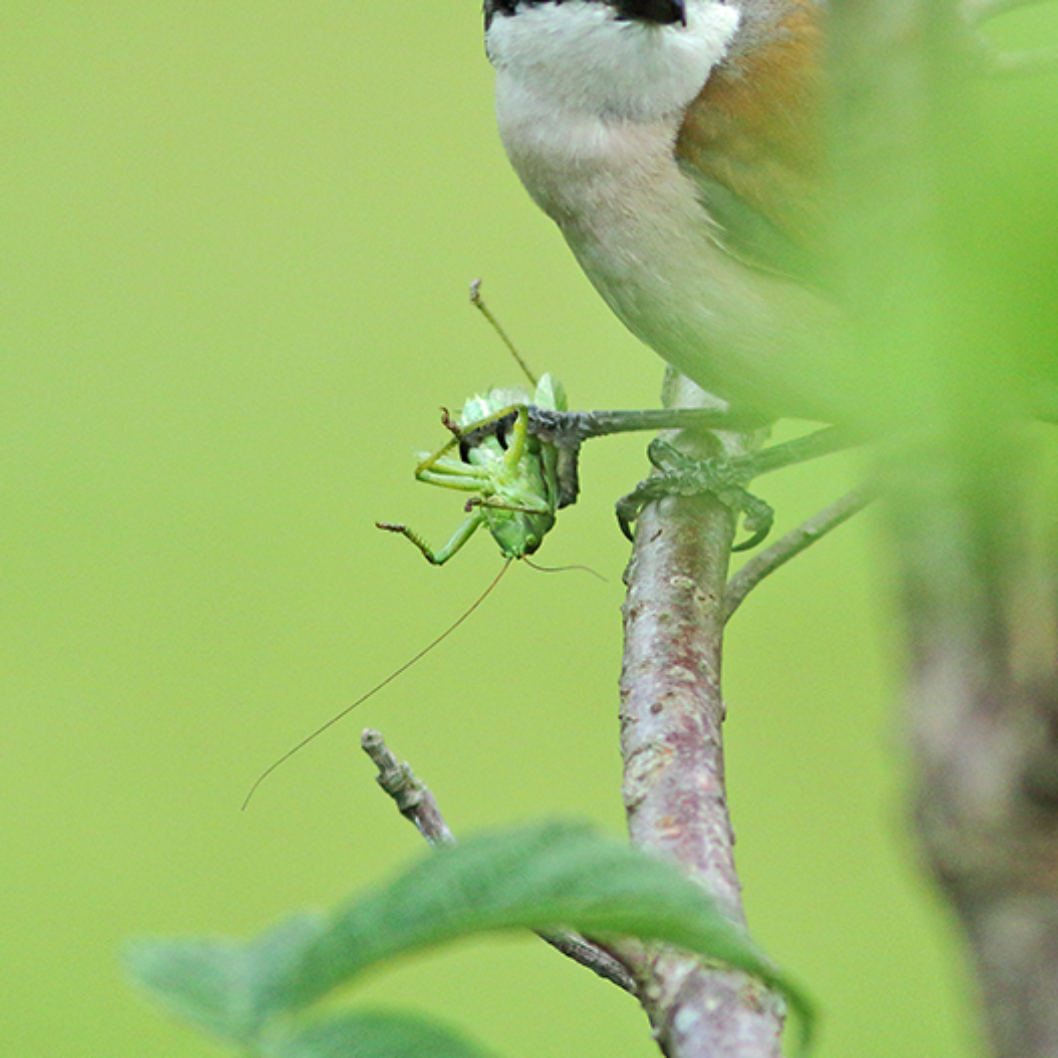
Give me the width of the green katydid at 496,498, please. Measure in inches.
0.6

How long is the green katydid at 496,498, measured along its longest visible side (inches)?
2.2

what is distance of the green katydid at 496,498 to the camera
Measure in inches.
13.2

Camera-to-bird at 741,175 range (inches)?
14.4

